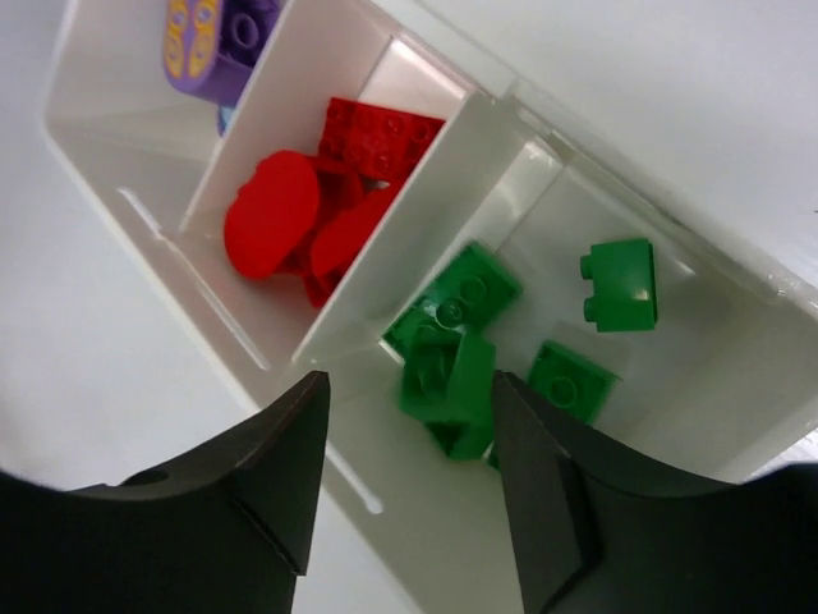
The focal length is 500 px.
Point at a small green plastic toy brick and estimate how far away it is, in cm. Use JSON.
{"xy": [620, 306], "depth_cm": 17.7}
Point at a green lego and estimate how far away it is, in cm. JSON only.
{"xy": [450, 367], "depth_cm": 20.4}
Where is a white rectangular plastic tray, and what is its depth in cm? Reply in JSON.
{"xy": [717, 390], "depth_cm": 18.7}
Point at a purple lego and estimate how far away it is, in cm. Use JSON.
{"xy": [214, 37], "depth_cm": 21.2}
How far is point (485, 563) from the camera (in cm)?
18.5
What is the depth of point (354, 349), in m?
0.24
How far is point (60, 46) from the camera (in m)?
0.22
